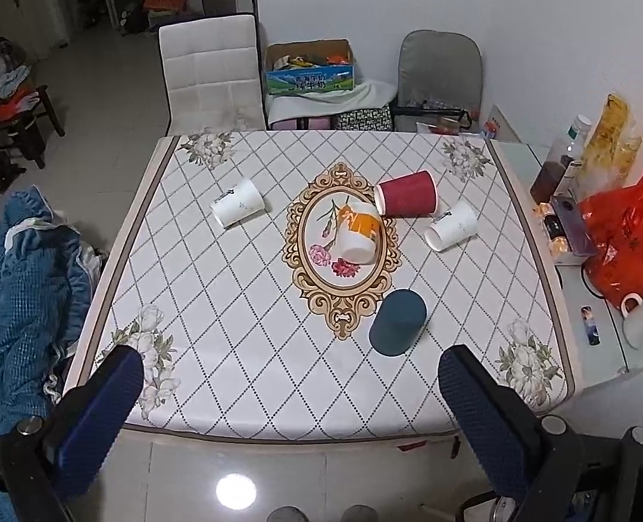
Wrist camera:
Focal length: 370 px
further back: the dark teal cup seen at [397, 322] or point [542, 251] = point [542, 251]
further back: point [39, 40] or the orange-and-white cup seen at [358, 233] = point [39, 40]
further back: point [481, 250] or point [431, 457] = point [431, 457]
further back: the red cup seen at [407, 193] or the patterned table seen at [227, 361] = red cup
further back: point [370, 16] or point [101, 201] = point [101, 201]
est. distance the patterned table seen at [227, 361] to the red cup seen at [407, 193] (inches) = 17.0
depth of point [352, 84] (inches) = 50.1
distance the dark teal cup seen at [397, 322] to point [542, 251] (inches) = 16.8
